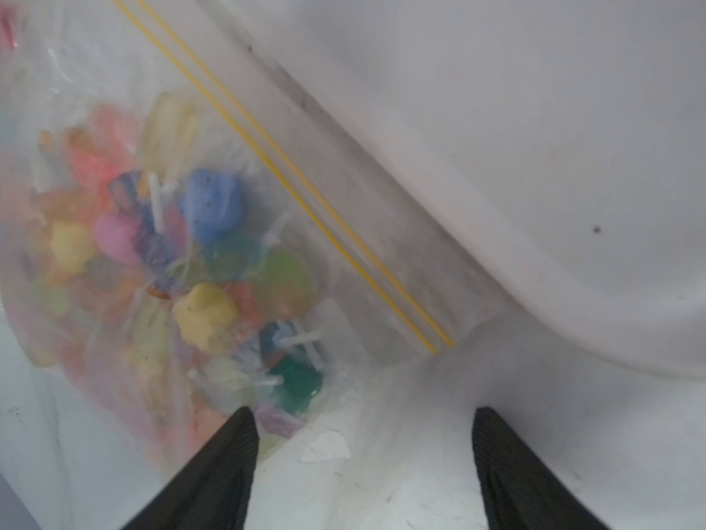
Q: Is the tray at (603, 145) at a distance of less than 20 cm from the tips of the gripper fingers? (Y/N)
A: Y.
